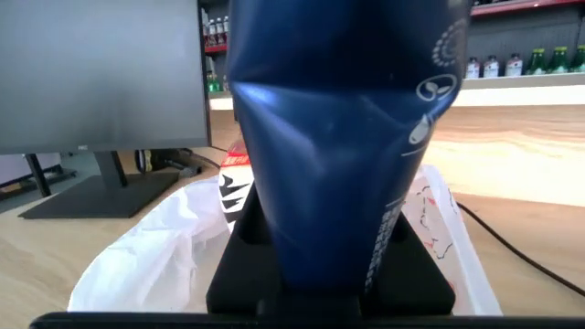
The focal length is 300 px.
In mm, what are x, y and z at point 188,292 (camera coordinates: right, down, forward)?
(-77, 98, 223)

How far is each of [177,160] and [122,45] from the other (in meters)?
0.30

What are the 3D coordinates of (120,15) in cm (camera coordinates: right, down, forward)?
(-27.8, -23.8, 47.9)

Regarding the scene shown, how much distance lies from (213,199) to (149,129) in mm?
385

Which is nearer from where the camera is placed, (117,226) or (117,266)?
(117,266)

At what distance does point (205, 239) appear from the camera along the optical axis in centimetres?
22.9

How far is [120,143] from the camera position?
55.6 cm

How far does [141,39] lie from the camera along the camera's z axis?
1.597 ft

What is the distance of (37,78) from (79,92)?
7.5 cm

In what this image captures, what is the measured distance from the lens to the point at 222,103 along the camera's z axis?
516 mm

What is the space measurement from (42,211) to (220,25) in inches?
66.79

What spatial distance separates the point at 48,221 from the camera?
55.0 centimetres

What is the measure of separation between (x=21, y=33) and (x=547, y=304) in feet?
2.66

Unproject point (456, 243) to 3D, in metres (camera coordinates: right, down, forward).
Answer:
(0.132, 0.065, 0.238)

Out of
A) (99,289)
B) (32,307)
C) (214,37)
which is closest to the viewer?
(99,289)

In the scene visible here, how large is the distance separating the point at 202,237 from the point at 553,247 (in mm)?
397

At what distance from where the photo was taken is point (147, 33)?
1.583ft

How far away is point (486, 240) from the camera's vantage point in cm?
37.0

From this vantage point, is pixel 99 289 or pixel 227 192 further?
pixel 227 192

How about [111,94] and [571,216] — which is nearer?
[571,216]

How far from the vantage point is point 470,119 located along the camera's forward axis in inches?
17.23

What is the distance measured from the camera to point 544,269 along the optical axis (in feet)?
1.03

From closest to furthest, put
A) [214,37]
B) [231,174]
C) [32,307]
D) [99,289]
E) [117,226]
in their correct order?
[99,289] < [231,174] < [32,307] < [117,226] < [214,37]
